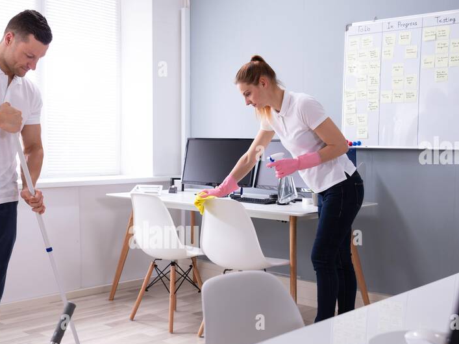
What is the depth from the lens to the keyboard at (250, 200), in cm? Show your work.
Edges: (232, 199), (276, 200)
Physical size across the line of sight: about 26.4 cm
Size in the image = sqrt((276 - 232)^2 + (200 - 199)^2) = 44 px
Focal length: about 680 px
Distance = focal length * physical size / size in the image = 680 * 26.4 / 44 = 408.0 cm
